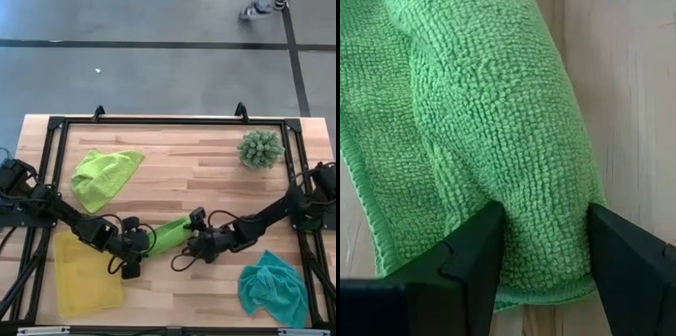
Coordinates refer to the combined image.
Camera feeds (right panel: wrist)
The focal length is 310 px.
(1) Give the two-axis move, ignoring depth, that centers the gripper on the roll at (500,133). No need to be exact.
Solution: left: 0.02 m, up: 0.03 m
